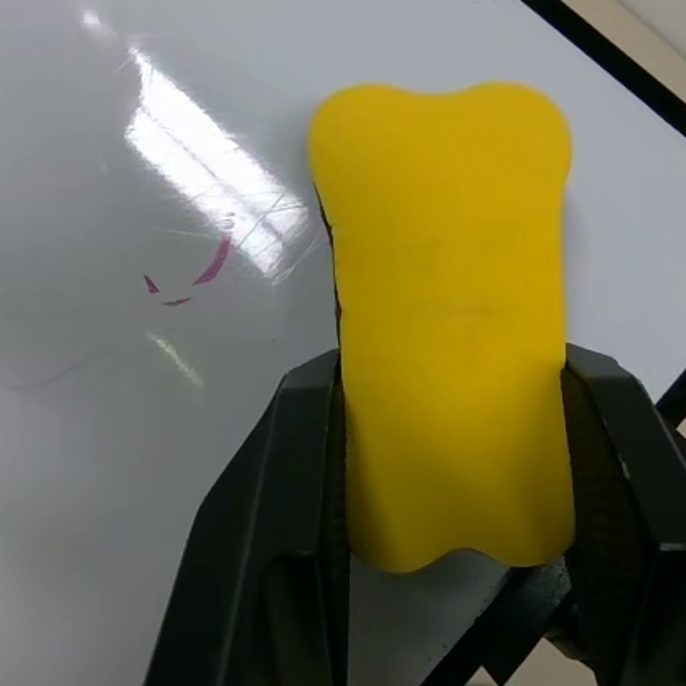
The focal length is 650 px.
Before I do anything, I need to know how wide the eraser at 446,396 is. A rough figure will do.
about 0.03 meters

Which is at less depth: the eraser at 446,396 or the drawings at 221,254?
the eraser

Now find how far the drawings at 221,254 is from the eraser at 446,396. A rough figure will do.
about 0.05 meters

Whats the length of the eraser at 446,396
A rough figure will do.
about 0.06 meters

